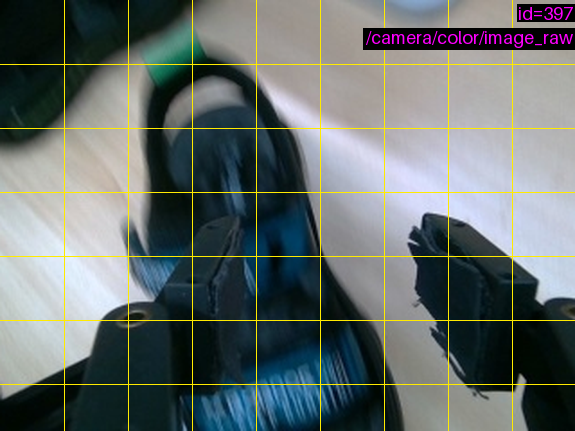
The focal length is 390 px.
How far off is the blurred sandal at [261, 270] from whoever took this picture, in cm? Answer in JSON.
{"result_cm": 13.6}

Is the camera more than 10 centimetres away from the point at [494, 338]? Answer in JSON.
{"result": false}

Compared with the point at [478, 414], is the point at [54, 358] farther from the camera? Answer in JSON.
{"result": true}

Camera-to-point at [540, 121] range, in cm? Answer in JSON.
{"result_cm": 20.3}

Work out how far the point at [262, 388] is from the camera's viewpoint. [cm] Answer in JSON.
{"result_cm": 12.4}

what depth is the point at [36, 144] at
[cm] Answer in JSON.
{"result_cm": 24.3}

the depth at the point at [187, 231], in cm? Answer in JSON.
{"result_cm": 15.1}

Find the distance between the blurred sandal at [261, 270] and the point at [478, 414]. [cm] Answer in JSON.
{"result_cm": 11.7}

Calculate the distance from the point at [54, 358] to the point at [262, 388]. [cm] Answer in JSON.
{"result_cm": 13.4}

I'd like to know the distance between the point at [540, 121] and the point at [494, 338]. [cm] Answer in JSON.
{"result_cm": 18.0}

